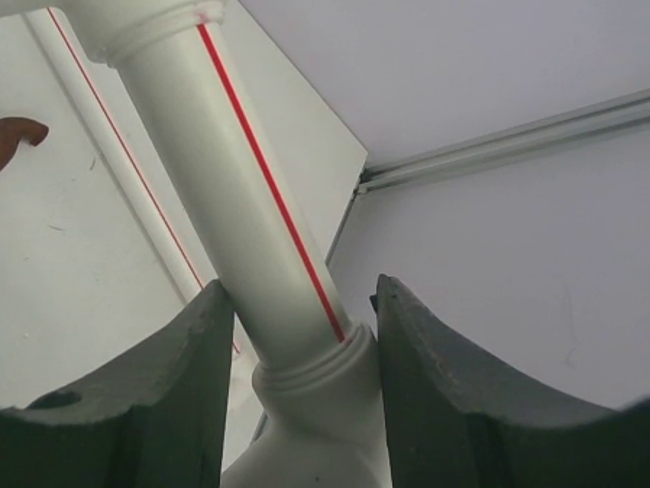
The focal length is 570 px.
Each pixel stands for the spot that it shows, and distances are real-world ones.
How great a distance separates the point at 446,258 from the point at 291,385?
528 millimetres

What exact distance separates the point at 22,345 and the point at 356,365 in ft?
1.298

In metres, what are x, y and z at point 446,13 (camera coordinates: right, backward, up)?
(0.127, -0.585, 0.241)

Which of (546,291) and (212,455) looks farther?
(546,291)

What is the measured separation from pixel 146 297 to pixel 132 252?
4.4 centimetres

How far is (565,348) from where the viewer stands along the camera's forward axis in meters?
0.487

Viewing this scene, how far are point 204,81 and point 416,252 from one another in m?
0.581

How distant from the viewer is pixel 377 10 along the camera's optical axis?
609 mm

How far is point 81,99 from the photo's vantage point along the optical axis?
48.9 centimetres

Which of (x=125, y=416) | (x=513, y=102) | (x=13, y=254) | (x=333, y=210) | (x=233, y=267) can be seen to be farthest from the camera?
(x=333, y=210)

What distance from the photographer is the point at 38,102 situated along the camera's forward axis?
472mm

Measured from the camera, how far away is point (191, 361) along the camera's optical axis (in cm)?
9.2

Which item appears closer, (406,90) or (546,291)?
(546,291)

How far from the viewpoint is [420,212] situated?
0.722 meters

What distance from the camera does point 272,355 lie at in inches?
5.28

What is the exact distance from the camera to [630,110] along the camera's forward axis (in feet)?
1.912

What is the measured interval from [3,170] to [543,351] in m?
0.476

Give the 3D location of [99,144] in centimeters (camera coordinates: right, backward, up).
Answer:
(-20.4, -50.2, 9.0)

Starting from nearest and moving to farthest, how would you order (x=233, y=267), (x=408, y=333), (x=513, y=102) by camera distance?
1. (x=408, y=333)
2. (x=233, y=267)
3. (x=513, y=102)

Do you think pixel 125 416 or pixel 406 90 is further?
pixel 406 90

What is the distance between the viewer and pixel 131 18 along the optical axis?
0.105 meters

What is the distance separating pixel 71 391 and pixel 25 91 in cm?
46.8

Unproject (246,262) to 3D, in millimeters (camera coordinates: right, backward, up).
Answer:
(-17, -125, -4)
